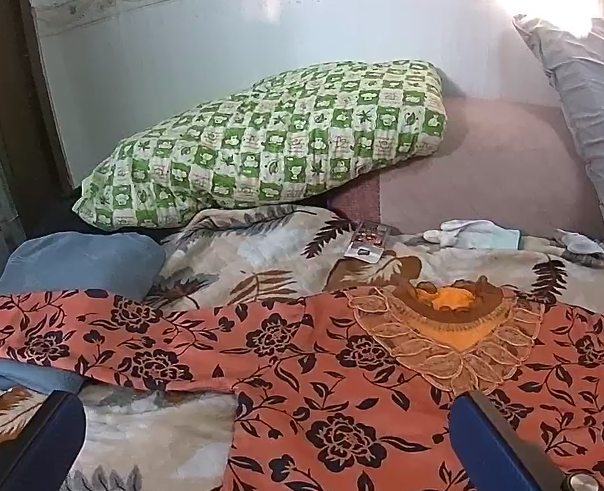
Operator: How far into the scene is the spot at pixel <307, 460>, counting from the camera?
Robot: 35.5 cm
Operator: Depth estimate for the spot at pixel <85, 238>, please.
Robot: 64.8 cm
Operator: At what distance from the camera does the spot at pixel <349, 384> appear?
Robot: 44.3 cm
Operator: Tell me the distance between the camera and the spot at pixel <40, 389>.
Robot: 41.5 cm
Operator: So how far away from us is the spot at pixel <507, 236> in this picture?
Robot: 68.9 cm
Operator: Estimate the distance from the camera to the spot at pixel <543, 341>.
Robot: 48.7 cm
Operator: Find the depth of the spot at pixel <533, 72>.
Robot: 85.4 cm
